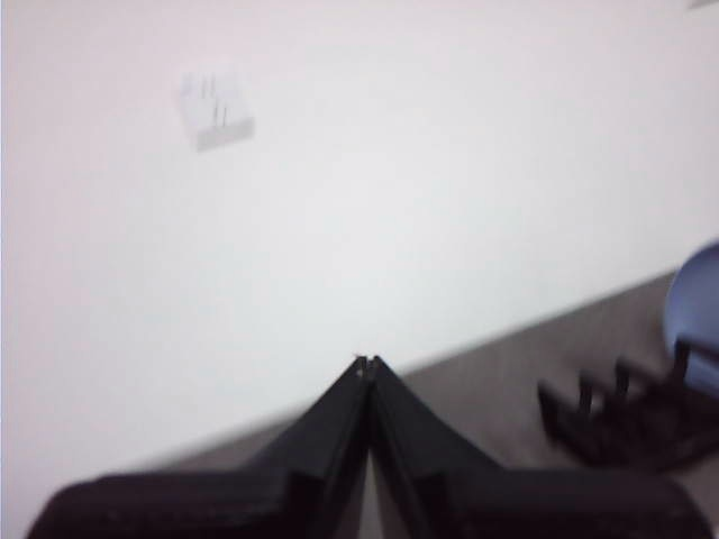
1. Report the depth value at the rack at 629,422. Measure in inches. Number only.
22.0
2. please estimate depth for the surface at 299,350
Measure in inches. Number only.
33.0
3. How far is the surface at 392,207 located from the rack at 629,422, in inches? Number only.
17.7
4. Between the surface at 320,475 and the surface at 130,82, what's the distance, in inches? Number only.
30.5
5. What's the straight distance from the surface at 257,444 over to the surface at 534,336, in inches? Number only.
18.6
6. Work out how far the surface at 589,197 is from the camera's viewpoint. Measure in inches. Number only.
35.3
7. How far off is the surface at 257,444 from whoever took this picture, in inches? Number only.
30.3
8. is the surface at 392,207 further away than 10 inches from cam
yes
